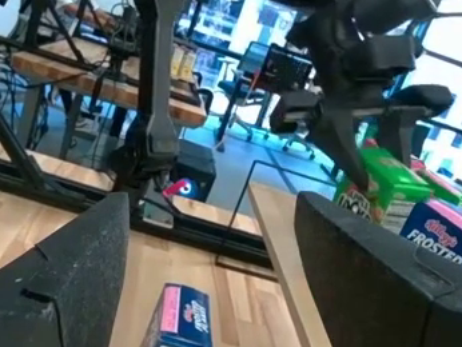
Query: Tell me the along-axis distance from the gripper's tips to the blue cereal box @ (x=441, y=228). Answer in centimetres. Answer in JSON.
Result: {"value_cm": 17.5}
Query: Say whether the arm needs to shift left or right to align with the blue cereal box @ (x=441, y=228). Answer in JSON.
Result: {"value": "right"}
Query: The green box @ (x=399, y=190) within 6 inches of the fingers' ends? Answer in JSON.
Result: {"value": false}
